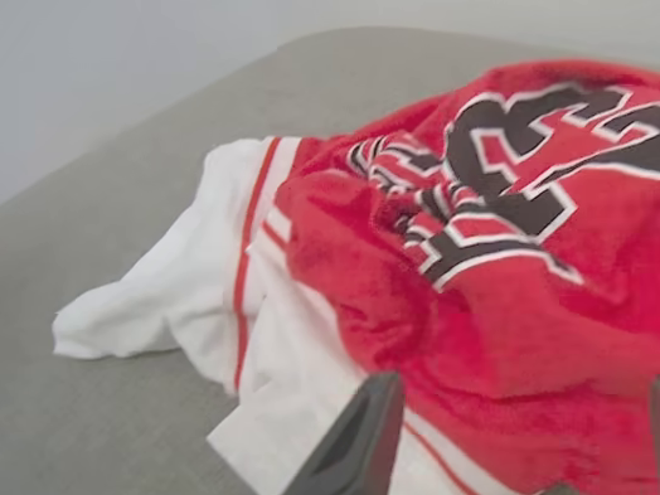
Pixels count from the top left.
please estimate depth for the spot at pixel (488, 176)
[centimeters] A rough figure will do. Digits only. 21
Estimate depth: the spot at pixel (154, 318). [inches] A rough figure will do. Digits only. 12
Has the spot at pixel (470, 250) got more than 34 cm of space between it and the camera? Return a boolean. False
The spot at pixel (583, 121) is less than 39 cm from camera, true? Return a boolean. True
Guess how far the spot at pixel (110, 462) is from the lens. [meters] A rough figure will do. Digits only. 0.28
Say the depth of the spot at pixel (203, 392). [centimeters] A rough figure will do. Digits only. 28
